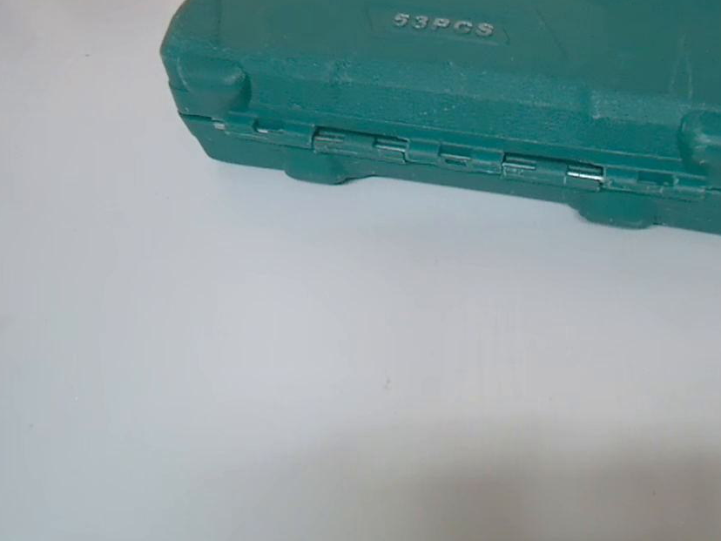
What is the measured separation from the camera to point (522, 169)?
0.214 m

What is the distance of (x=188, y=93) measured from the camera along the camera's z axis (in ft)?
0.817

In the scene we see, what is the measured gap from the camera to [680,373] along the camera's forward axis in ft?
0.585

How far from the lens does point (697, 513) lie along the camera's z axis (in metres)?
0.153

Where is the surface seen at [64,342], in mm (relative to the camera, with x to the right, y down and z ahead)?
(-98, 24, 238)

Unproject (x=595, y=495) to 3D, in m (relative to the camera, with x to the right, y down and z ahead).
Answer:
(0.070, 0.063, 0.163)

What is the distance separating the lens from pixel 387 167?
0.807 feet

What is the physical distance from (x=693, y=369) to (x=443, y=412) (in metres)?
0.086

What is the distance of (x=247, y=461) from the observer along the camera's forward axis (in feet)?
0.638

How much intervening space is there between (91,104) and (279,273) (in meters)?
0.156

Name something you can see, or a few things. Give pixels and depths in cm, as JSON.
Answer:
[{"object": "teal case", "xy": [473, 51], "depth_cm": 21.8}]

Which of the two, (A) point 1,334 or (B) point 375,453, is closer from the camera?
(B) point 375,453

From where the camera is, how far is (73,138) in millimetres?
316

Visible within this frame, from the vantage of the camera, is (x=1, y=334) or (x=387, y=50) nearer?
(x=387, y=50)

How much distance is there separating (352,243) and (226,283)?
0.048 meters

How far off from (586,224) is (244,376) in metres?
0.138

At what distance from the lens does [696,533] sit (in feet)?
0.492

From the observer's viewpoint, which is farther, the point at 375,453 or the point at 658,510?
the point at 375,453
